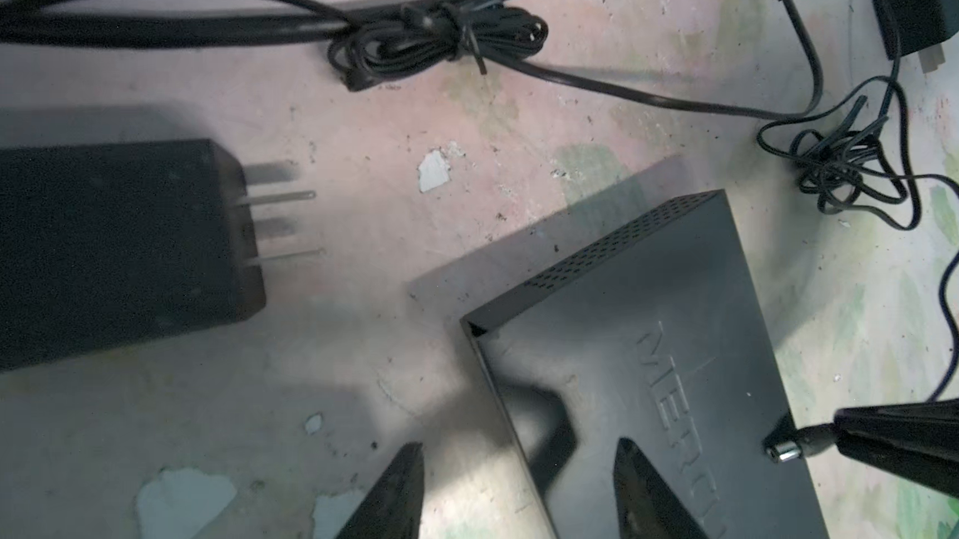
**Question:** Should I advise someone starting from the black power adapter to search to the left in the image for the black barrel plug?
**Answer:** no

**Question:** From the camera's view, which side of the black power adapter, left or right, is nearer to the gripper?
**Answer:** right

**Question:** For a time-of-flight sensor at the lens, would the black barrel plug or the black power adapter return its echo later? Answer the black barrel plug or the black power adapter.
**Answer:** the black barrel plug

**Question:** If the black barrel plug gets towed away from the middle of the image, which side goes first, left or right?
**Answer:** right

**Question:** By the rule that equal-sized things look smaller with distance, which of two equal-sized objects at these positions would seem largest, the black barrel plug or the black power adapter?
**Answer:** the black power adapter

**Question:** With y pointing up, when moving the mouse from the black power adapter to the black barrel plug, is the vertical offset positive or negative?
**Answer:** negative

